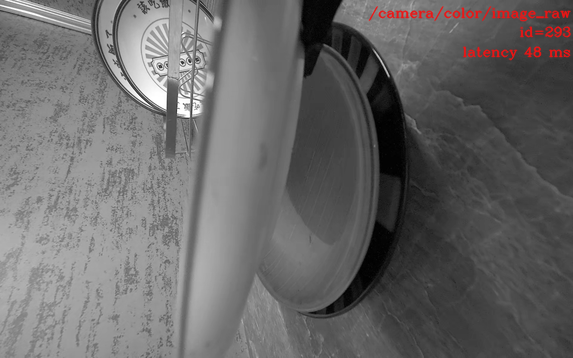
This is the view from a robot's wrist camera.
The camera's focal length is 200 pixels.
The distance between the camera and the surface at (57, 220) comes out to 348 mm.
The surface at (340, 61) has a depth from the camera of 117 mm.
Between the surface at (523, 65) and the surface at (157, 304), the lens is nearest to the surface at (523, 65).
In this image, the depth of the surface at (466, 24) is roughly 97 mm.
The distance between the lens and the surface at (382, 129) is 104 mm.
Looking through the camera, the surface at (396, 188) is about 98 mm away.
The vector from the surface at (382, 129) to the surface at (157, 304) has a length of 424 mm.
